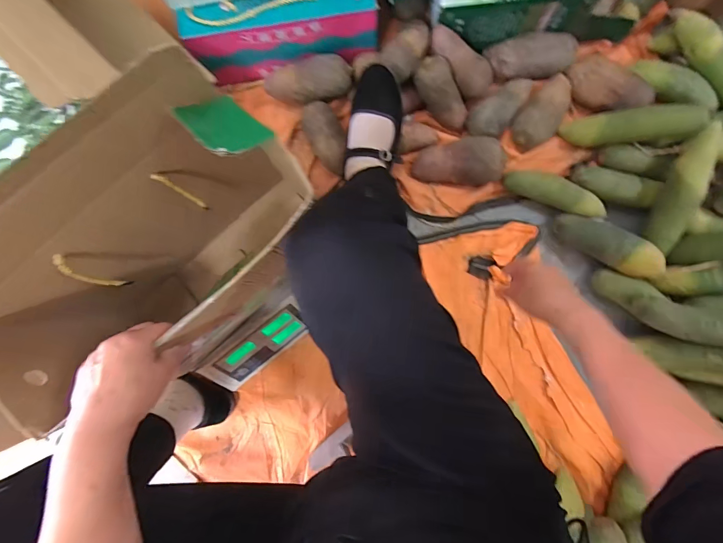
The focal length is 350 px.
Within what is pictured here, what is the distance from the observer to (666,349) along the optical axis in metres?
0.62

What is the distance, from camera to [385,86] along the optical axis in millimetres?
588

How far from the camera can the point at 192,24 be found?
0.60 meters

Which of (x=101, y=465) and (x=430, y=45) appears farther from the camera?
(x=430, y=45)

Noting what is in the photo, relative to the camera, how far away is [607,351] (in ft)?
1.10

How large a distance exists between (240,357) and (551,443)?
609mm

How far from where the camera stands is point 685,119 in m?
0.59

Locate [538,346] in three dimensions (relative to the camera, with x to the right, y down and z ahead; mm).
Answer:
(339, 144, 676)

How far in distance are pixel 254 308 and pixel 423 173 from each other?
39.6cm

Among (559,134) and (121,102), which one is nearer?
(121,102)

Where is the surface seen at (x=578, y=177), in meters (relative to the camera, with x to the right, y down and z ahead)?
(0.418, -0.180, 0.679)

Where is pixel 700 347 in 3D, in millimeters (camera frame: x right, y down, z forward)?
(561, 125, 584)

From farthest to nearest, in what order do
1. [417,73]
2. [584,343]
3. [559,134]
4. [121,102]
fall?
[559,134] → [417,73] → [584,343] → [121,102]

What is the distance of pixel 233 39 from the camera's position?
2.011 ft

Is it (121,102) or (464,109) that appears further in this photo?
(464,109)

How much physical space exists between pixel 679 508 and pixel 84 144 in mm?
523

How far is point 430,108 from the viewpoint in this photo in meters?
0.66

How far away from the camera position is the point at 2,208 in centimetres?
27.9

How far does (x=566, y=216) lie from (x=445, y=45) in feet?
1.26

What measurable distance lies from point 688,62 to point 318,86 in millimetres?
691

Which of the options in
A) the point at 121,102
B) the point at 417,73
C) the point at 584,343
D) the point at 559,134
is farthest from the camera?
the point at 559,134

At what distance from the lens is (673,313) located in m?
0.58

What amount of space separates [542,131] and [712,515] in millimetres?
620
